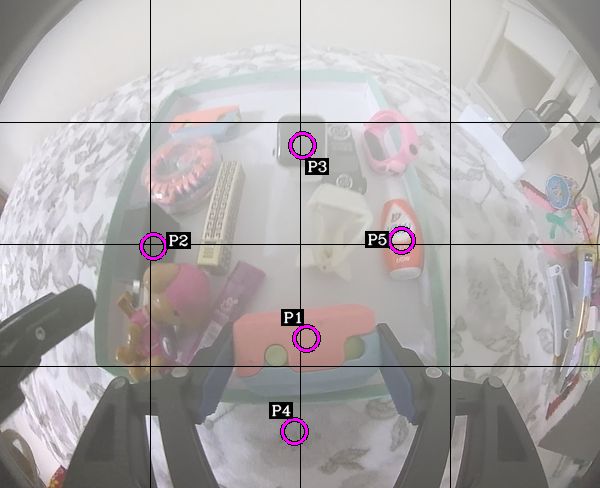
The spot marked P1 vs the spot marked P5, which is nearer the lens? spot marked P1
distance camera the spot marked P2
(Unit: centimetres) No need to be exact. 12
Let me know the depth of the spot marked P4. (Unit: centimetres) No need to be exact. 12
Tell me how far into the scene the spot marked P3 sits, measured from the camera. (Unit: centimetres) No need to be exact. 13
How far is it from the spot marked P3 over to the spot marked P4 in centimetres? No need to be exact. 19
